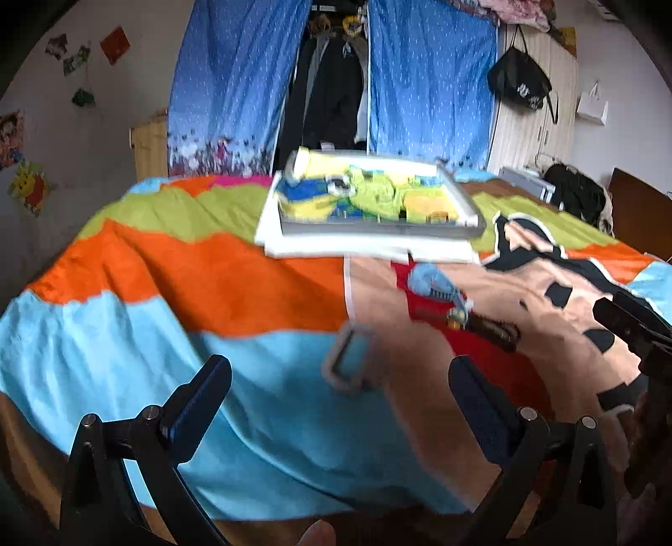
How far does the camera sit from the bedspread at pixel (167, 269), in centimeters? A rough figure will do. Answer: 31 cm
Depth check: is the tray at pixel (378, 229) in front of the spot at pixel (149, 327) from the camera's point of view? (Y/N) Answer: N
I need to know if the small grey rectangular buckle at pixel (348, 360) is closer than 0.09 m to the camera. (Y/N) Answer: N
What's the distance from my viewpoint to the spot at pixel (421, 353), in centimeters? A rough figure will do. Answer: 24 cm
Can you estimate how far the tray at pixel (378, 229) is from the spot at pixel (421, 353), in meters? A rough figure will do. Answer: 0.20 m
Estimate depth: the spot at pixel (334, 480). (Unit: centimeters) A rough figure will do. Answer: 14 cm
